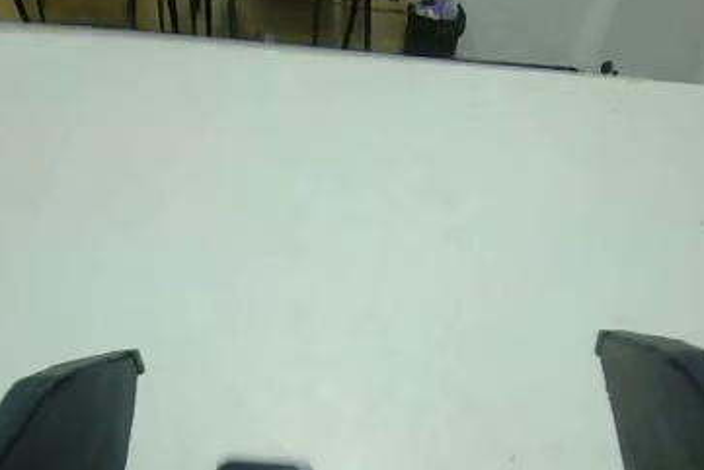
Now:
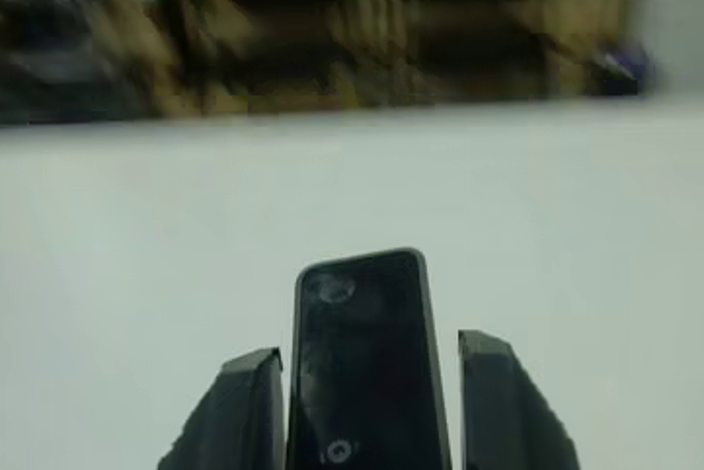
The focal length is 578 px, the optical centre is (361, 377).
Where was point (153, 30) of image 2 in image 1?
out of view
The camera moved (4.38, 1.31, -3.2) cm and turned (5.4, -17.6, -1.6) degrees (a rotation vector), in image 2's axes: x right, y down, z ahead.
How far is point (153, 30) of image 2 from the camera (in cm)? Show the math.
Same point in image 1: out of view, so can't triangulate
Estimated depth ≈ 240.6 cm
